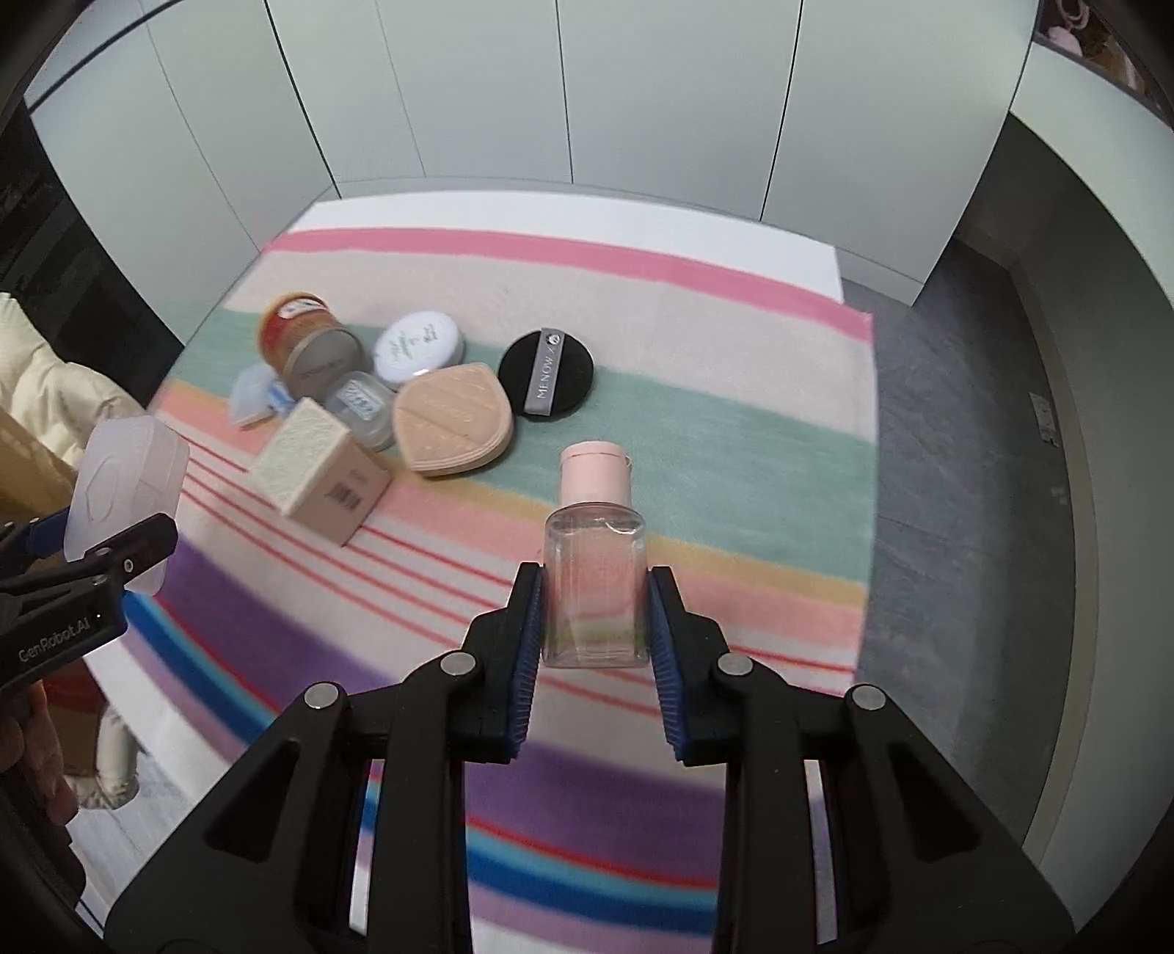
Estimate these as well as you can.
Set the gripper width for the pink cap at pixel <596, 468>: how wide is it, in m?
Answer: ~0.019 meters
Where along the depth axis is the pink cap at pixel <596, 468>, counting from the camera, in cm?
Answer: ~12.3 centimeters
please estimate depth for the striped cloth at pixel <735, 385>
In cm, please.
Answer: ~24.6 centimeters
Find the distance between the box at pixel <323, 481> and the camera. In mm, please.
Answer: ~182 millimeters
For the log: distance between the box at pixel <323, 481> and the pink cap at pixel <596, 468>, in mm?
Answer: ~137 millimeters
